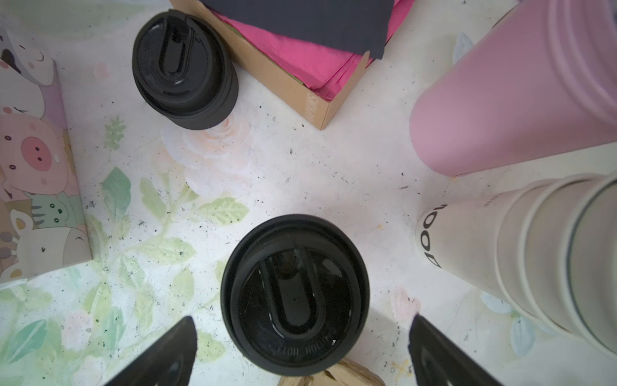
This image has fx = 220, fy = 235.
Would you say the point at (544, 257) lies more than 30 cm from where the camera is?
nope
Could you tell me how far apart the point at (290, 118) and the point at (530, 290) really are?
about 22.8 cm
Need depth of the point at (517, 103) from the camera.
about 13.6 cm
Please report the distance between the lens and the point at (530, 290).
about 11.5 cm
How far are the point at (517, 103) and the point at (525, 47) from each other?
about 2.9 cm
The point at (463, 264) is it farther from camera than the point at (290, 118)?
nope
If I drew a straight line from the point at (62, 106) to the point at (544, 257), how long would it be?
about 41.9 cm
